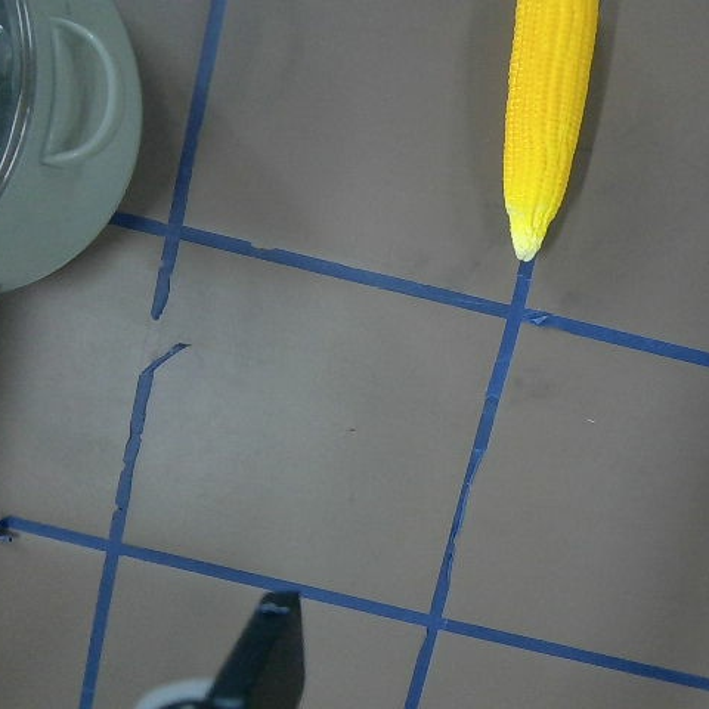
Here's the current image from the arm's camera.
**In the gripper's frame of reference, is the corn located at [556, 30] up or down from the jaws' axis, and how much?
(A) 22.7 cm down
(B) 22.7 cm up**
(B) 22.7 cm up

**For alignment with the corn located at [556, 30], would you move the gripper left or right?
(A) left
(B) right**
(B) right

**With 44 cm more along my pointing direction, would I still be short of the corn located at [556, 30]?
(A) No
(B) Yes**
(A) No

